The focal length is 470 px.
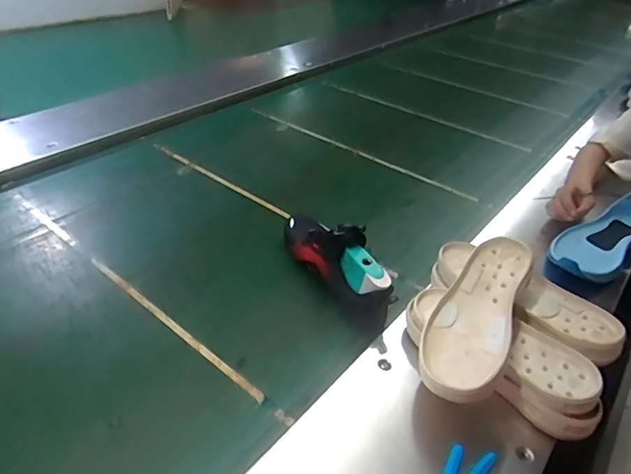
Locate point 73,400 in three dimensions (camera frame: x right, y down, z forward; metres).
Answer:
(-0.288, 0.195, 0.561)

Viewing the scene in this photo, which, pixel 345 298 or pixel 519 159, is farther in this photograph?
pixel 519 159

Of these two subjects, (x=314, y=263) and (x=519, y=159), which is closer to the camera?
(x=314, y=263)

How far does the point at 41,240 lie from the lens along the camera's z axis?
31.36 inches

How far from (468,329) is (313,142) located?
0.672m

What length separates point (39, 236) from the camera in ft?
2.641

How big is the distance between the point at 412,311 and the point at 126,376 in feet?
1.227

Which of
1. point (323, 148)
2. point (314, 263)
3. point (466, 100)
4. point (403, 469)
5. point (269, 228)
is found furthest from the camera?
point (466, 100)

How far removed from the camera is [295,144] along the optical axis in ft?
3.668

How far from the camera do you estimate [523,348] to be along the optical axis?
1.836 ft

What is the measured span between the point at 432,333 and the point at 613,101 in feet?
3.912

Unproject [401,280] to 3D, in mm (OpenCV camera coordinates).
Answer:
(141, 72, 775)

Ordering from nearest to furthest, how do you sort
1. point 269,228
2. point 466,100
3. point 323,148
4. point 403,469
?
point 403,469 < point 269,228 < point 323,148 < point 466,100

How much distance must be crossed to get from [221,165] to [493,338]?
756 millimetres

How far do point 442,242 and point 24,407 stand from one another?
658 millimetres

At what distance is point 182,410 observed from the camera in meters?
0.564

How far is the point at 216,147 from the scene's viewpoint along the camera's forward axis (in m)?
1.129

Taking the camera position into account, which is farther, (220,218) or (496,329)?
(220,218)

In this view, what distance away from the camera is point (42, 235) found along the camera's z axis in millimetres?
808

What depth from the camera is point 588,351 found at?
0.536 meters

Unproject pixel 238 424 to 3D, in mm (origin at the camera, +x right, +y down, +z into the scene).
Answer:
(-90, 220, 552)

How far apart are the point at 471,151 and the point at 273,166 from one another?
1.591 ft

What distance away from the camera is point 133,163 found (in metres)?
1.010
